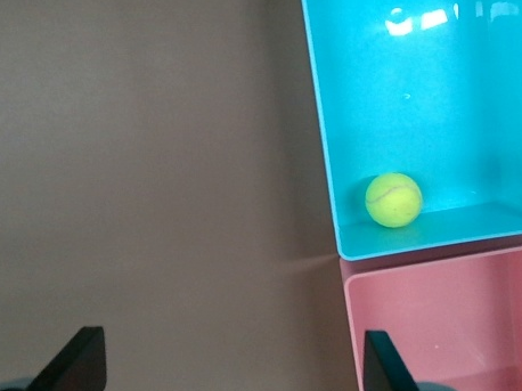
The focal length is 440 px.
[request] In this image, is the tennis ball located at (392,194) narrower than 20 centimetres? Yes or no?
[reply] yes
[request] the depth at the tennis ball located at (392,194)?
[reply] 51.7 centimetres
[request] If I drew a straight line from the tennis ball located at (392,194) to the pink bin located at (475,325), how long would it be?
[reply] 24.0 centimetres
